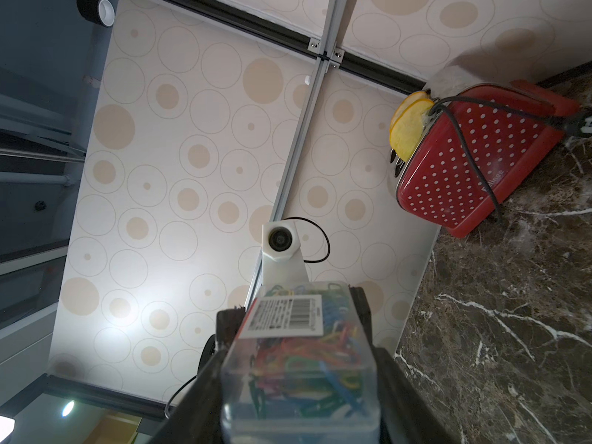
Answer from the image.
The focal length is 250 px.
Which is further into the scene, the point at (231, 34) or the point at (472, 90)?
The point at (231, 34)
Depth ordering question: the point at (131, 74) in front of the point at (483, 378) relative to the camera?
Nope
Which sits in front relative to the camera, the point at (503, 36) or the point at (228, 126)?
The point at (503, 36)
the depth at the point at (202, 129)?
Approx. 65.5 cm
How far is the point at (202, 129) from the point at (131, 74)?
Approx. 21.2 cm
